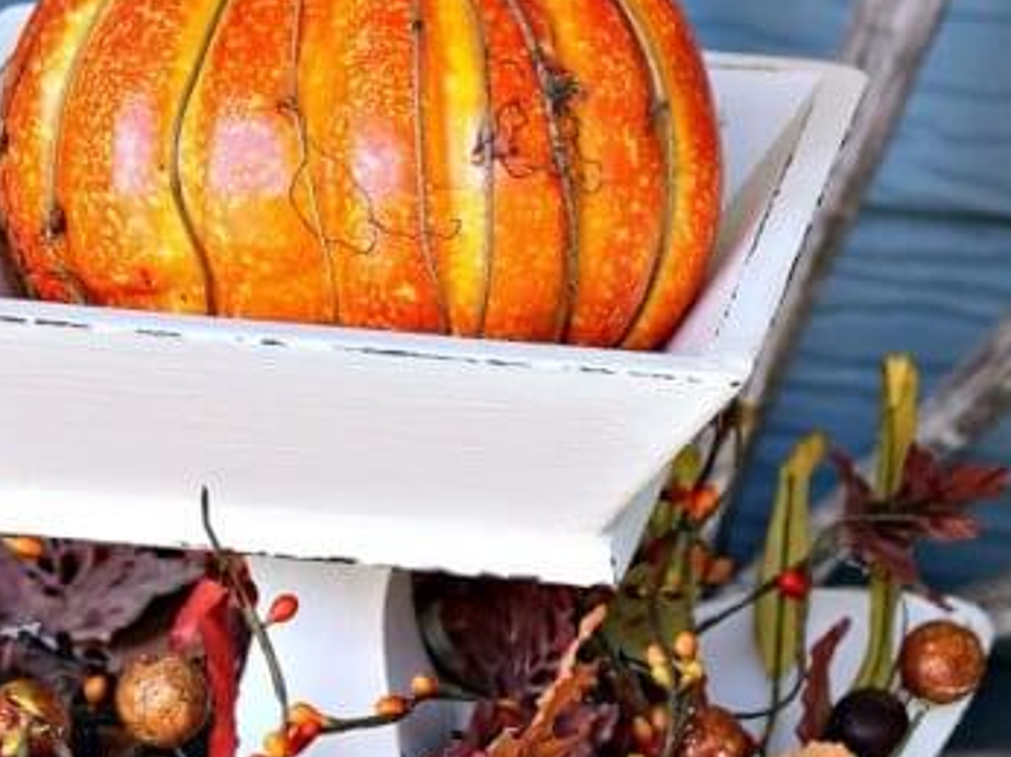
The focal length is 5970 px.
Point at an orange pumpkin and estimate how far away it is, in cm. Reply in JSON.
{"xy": [366, 92], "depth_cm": 136.8}
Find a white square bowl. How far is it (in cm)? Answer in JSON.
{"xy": [305, 384], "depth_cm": 134.8}
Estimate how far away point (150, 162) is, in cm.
137.8
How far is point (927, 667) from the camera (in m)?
1.520
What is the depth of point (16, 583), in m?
1.494
